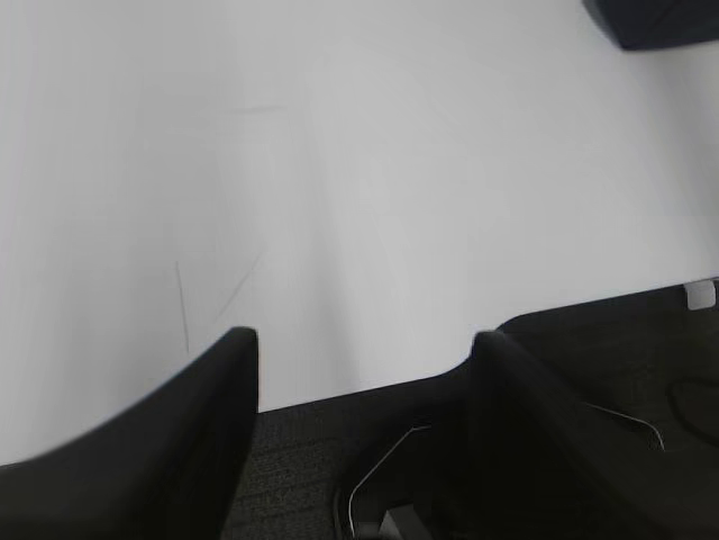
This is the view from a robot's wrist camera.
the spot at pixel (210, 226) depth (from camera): 32.7 cm
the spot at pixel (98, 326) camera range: 31.0 cm
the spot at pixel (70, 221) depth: 32.5 cm
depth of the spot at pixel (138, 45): 35.7 cm
